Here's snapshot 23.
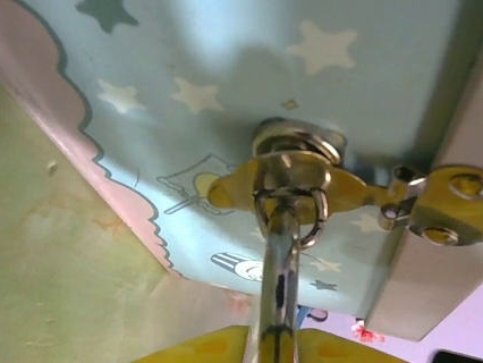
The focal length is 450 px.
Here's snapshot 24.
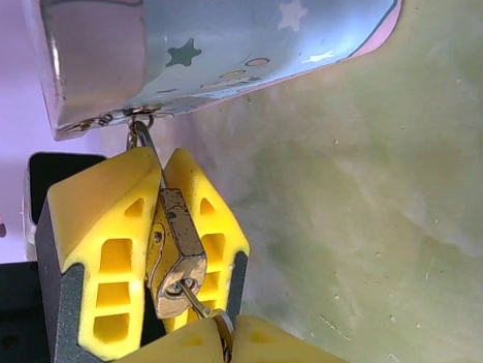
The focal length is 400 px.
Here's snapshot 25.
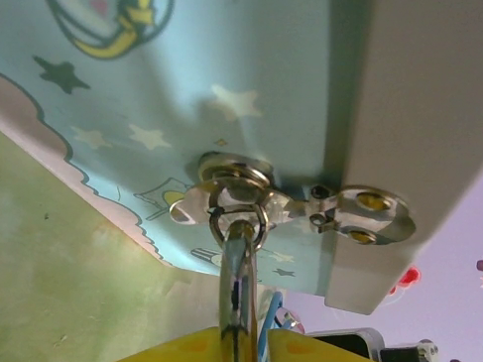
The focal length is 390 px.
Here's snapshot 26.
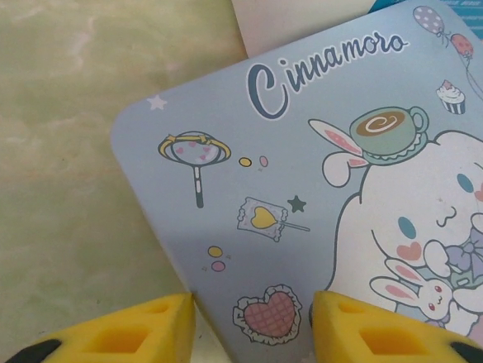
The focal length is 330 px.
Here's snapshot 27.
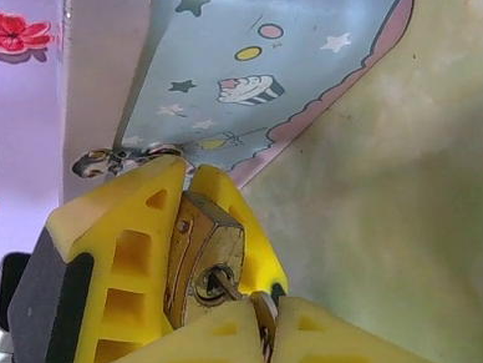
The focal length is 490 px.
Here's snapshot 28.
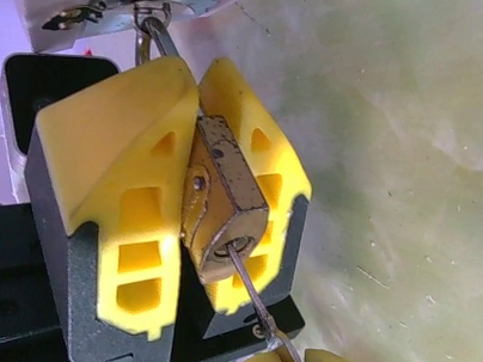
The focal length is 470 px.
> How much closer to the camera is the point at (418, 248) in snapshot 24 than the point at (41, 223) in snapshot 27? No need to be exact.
60 cm
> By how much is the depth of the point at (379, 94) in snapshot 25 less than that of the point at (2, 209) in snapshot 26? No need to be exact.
11 cm
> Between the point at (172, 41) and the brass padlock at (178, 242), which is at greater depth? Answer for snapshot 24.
The brass padlock at (178, 242)
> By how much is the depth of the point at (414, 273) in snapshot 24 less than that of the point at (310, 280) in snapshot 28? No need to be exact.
9 cm
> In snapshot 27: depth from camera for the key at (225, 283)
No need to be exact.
11 cm
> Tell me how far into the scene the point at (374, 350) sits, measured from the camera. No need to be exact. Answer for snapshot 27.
7 cm
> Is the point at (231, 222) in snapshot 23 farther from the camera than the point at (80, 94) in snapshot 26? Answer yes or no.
No
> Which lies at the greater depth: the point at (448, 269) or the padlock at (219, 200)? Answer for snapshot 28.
The point at (448, 269)
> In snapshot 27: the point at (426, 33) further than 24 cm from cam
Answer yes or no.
No
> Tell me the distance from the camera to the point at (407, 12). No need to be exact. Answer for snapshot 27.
11 cm
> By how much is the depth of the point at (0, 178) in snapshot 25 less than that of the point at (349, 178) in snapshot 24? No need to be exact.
5 cm
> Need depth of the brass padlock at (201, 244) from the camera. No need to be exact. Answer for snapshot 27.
11 cm
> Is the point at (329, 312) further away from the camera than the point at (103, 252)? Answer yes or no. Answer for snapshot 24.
Yes
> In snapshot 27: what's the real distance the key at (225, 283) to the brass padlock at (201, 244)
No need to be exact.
1 cm
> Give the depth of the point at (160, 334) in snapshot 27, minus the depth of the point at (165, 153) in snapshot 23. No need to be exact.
4 cm
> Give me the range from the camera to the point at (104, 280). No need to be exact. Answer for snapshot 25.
11 cm
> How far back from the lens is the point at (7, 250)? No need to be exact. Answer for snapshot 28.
14 cm
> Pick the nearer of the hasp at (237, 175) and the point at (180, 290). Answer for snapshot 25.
The hasp at (237, 175)
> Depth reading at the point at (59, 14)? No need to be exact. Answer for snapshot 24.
6 cm
